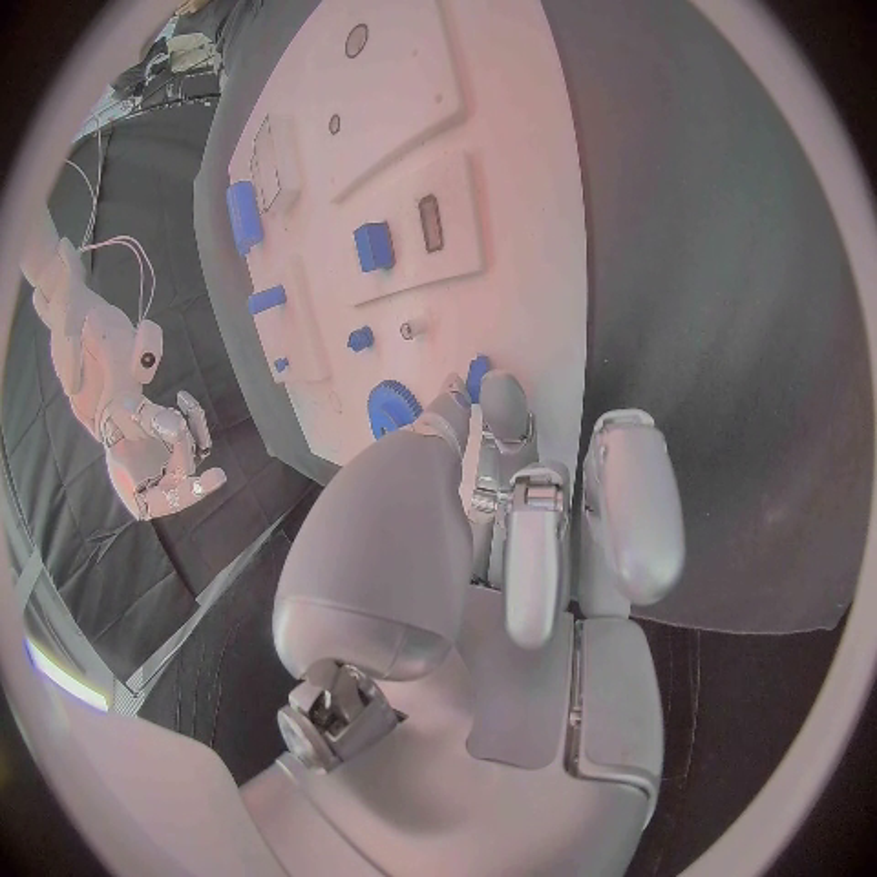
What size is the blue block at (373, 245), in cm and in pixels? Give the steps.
True span ~ 2.3 cm
Opposite edges: (369, 223), (378, 268)
Apparent span = sqrt((378 - 369)**2 + (268 - 223)**2) = 46 px
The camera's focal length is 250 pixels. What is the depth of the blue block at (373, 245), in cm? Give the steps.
Distance = focal length * true span / apparent span = 250 * 2.3 / 46 = 12.5 cm
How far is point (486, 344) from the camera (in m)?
0.141
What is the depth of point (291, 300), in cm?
20.9
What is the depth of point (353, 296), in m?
0.171
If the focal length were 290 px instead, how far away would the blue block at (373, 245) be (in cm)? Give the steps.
Distance = focal length * true span / apparent span = 290 * 2.3 / 46 = 14.5 cm
